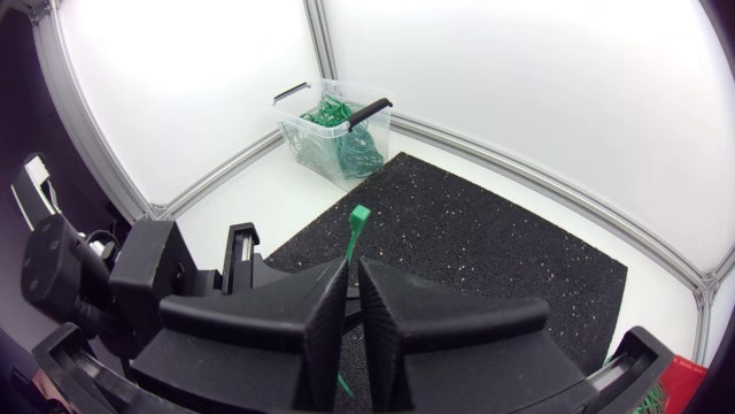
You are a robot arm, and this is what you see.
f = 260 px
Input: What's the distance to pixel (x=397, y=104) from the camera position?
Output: Roughly 73 cm.
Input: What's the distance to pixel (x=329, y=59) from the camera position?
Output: Roughly 77 cm.
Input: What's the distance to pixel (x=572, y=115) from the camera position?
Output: Roughly 37 cm.
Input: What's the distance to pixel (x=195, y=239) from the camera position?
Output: Roughly 54 cm.
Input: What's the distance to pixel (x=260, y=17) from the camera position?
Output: Roughly 58 cm.
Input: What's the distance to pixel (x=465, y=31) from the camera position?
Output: Roughly 44 cm.
